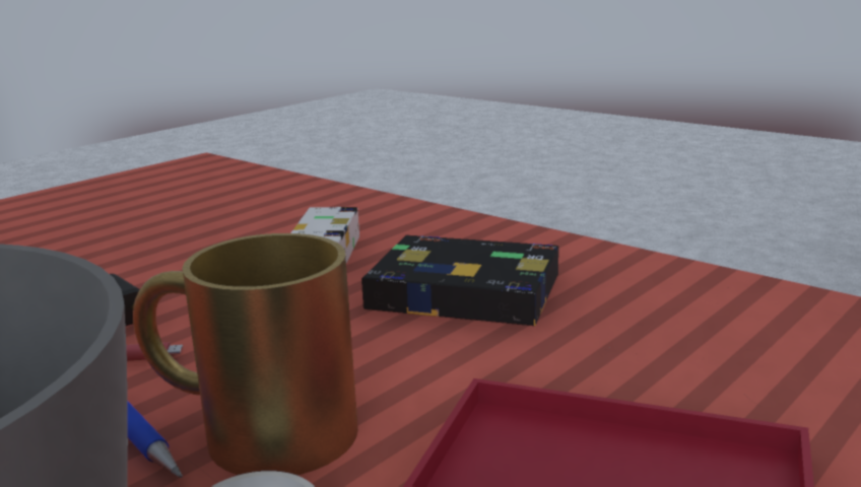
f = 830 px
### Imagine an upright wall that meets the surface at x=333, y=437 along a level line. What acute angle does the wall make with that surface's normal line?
90°

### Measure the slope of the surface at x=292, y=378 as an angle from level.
90°

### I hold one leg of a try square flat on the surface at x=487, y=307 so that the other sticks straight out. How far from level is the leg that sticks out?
0°

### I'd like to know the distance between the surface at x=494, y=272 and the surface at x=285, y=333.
19.8 cm

